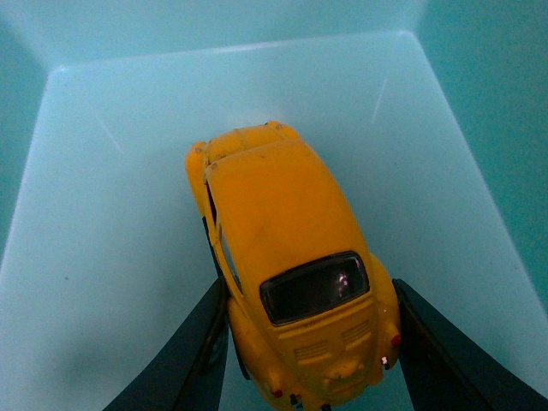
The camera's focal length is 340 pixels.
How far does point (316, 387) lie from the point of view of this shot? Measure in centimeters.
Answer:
7.7 centimeters or so.
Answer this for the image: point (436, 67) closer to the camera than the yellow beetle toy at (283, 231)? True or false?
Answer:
False.
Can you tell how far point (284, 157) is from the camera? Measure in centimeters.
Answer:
9.3 centimeters, roughly.
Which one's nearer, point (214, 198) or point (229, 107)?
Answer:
point (214, 198)
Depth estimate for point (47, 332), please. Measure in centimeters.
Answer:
Maybe 13.1 centimeters.
